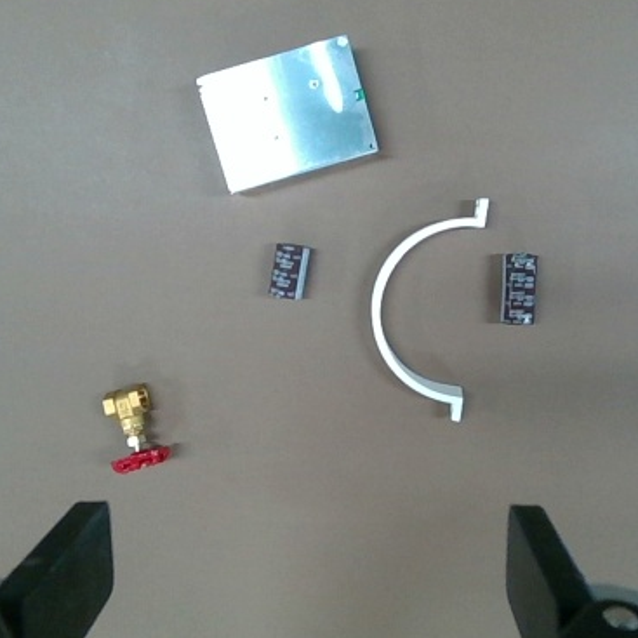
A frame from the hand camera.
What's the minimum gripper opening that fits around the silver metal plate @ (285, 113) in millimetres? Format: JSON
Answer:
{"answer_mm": 130}
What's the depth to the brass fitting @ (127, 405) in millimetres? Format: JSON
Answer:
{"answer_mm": 606}
